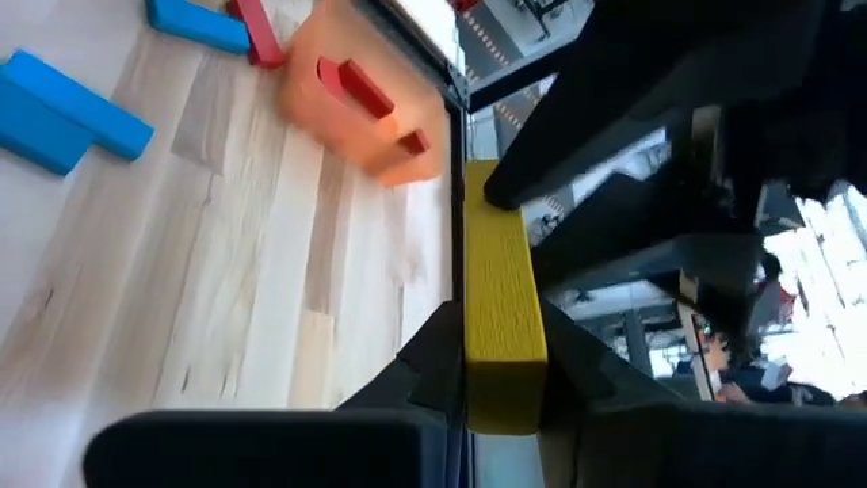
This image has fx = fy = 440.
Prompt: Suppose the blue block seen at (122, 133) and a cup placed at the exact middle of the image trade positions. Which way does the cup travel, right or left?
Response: Left.

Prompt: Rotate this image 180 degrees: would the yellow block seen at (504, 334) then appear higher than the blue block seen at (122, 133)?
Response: Yes.

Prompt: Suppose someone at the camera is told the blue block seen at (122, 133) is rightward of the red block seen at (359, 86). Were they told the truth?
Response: No.

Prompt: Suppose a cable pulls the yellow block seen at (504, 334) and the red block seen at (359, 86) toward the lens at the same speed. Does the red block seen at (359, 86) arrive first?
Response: No.

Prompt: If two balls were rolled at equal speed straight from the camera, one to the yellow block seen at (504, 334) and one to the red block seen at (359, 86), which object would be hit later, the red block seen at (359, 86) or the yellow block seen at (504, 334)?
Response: The red block.

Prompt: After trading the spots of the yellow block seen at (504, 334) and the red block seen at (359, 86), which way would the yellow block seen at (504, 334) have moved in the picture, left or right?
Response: Left.

